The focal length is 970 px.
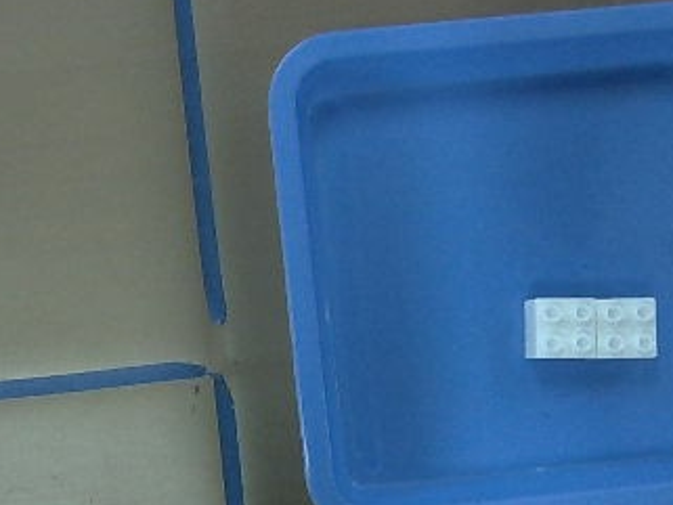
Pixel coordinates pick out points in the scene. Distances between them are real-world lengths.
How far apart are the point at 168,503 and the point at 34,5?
284 mm

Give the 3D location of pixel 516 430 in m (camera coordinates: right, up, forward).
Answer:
(0.099, -0.099, 0.540)

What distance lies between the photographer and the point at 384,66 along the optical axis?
53.2 centimetres

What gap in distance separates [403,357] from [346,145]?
0.121 m

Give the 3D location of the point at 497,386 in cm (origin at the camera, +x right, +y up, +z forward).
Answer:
(8.9, -7.4, 54.1)

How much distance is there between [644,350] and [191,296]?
0.245 m

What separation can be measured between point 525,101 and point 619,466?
208mm

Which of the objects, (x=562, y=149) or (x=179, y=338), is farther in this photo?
(x=562, y=149)

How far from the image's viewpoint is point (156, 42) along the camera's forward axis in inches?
21.28

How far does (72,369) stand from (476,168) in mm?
249

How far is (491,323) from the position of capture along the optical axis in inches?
21.44

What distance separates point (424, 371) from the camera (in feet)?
1.761

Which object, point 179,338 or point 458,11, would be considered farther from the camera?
point 458,11

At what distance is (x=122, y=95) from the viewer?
53.5 centimetres

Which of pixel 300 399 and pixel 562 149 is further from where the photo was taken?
pixel 562 149

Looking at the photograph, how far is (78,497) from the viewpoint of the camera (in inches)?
20.00

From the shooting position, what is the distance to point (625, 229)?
1.835 feet

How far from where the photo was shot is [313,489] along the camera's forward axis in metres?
0.491

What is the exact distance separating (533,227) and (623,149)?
6.7cm

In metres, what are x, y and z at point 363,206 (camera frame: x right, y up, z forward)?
(0.015, 0.025, 0.542)

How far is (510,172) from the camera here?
555 millimetres
